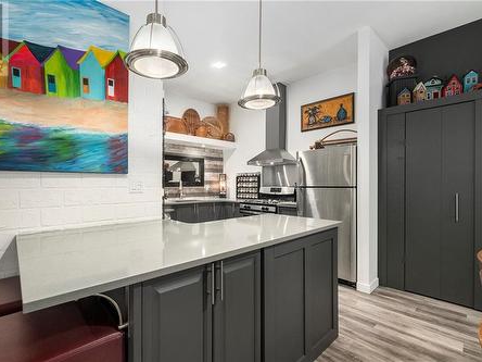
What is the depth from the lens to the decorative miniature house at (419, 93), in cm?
292.0
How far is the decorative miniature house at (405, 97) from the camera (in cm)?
299.0
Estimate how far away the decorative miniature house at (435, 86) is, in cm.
287.9
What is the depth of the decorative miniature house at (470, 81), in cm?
269.1
